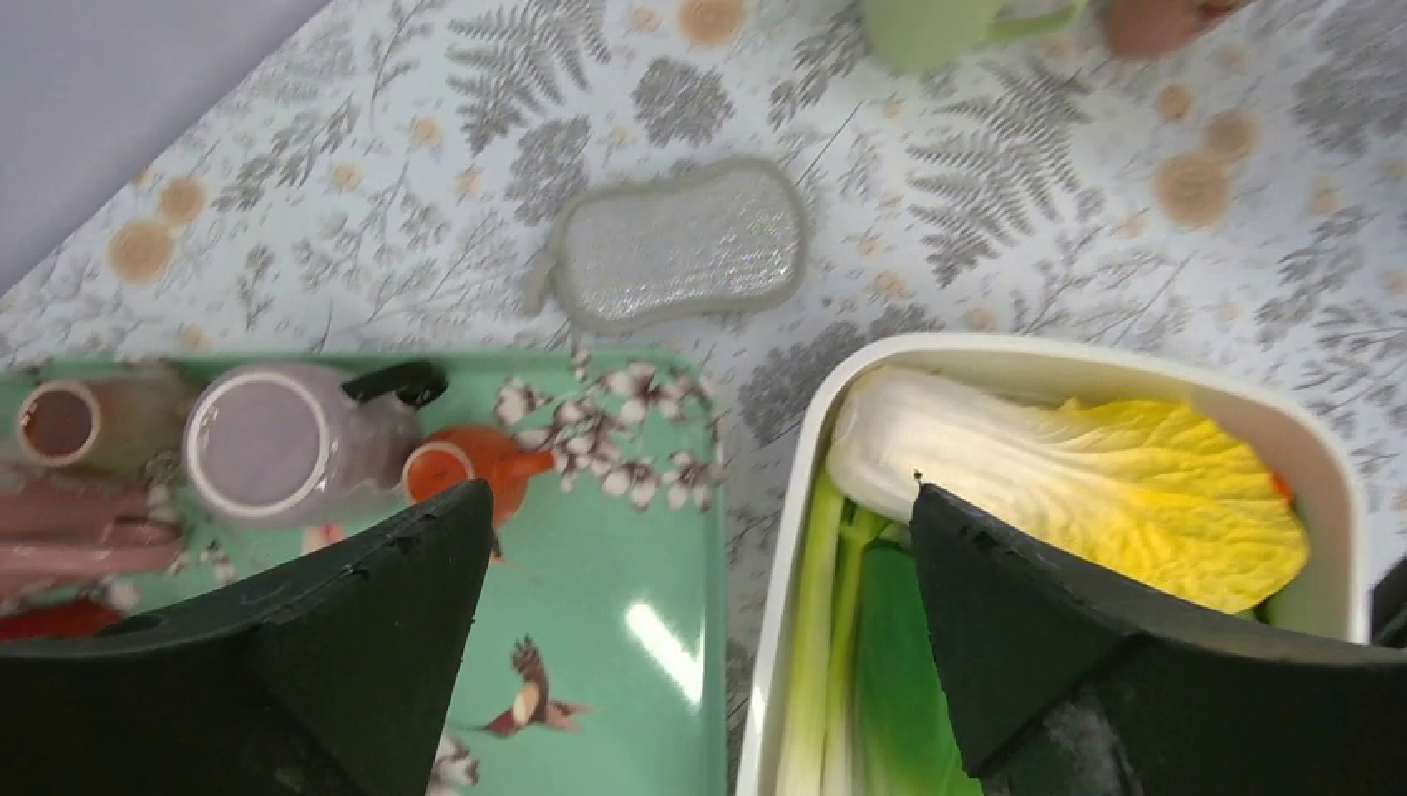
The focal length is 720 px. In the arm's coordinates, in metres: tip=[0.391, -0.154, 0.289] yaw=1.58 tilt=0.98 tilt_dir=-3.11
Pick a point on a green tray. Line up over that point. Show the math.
Green tray: at (603, 592)
Going straight down, the gripper lands at: (717, 489)
Gap right in the picture ≈ -0.067 m
Gap up in the picture ≈ -0.060 m
Picture right, in the arm's axes = (cos(yaw), sin(yaw)) = (cos(1.58), sin(1.58)) = (-0.009, 1.000)
Picture up, in the arm's axes = (-sin(yaw), cos(yaw)) = (-1.000, -0.009)
Move = gap right · picture right + gap up · picture up = -0.067 · (-0.009, 1.000) + (-0.060) · (-1.000, -0.009) = (0.061, -0.066) m
New position = tip + move = (0.391, -0.154) + (0.061, -0.066) = (0.452, -0.220) m
Length of the move = √(0.061² + (-0.066)²) = 0.090 m
Lined up to begin with (within 0.02 m)? 0.090 ≥ 0.02, so no
